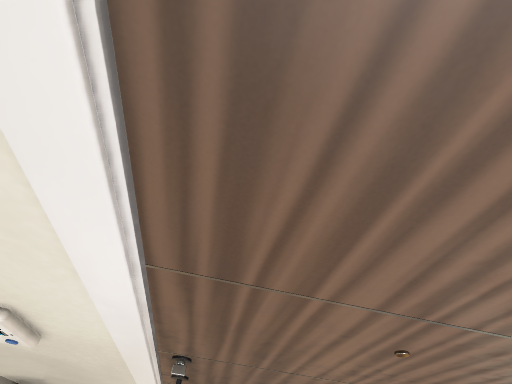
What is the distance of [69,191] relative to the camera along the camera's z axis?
8.78 inches

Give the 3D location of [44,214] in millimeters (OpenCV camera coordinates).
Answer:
(-216, 23, 269)

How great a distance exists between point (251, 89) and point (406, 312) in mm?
354

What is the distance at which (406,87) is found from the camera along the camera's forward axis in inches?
5.93

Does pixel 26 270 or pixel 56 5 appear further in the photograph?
pixel 26 270

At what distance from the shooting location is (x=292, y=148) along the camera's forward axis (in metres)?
0.187

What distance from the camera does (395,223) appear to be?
231 mm

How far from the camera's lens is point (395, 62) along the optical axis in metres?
0.142

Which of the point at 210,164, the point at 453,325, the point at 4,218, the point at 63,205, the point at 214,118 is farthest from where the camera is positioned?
the point at 453,325

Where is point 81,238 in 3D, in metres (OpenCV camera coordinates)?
(-0.181, 0.048, 0.273)

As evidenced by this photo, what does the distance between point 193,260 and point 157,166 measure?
14.0cm

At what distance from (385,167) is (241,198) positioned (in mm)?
115

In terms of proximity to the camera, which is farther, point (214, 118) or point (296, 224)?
point (296, 224)

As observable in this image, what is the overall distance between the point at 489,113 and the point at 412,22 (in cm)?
7.7

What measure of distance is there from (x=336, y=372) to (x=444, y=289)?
0.412 m

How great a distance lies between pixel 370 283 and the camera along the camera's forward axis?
0.306 meters

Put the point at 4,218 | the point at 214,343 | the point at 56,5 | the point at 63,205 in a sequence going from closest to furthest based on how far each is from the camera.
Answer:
the point at 56,5, the point at 63,205, the point at 4,218, the point at 214,343

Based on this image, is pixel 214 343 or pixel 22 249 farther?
pixel 214 343

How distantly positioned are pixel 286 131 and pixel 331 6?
72 mm

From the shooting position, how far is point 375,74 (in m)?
0.147

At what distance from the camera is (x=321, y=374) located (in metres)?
0.612

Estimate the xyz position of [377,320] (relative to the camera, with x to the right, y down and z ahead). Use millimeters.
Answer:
(173, 183, 375)

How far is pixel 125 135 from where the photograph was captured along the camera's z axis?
0.202m
